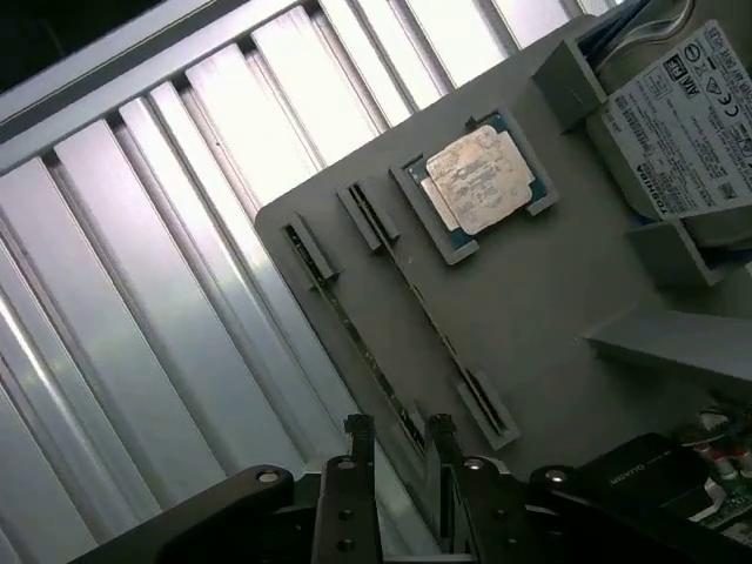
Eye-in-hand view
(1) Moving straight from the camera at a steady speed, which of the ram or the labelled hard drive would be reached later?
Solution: the ram
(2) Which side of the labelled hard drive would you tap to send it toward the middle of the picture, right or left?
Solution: right
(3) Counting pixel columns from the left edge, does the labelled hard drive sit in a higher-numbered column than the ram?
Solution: yes
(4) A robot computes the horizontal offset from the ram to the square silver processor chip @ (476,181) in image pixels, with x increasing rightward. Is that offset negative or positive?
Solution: positive
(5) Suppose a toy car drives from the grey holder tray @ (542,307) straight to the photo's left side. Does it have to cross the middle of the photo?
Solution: yes
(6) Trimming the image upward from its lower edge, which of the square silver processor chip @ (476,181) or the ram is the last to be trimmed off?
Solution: the square silver processor chip
